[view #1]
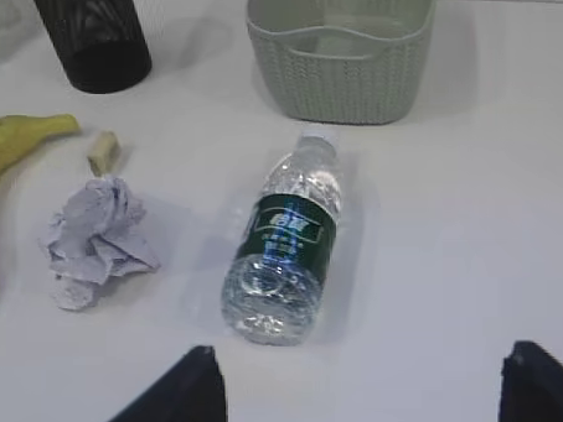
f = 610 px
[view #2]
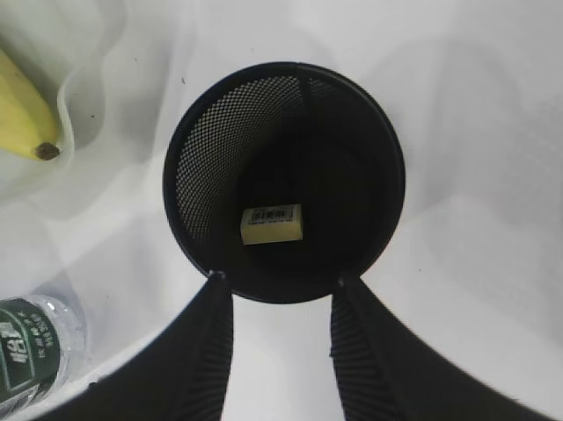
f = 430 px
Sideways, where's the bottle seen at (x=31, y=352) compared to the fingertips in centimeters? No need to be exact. left: 12
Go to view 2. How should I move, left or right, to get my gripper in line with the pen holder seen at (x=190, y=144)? left
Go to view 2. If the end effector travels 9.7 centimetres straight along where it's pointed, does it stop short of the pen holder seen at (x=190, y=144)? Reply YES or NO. NO
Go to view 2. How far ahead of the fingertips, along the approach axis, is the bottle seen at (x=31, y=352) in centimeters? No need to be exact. 6
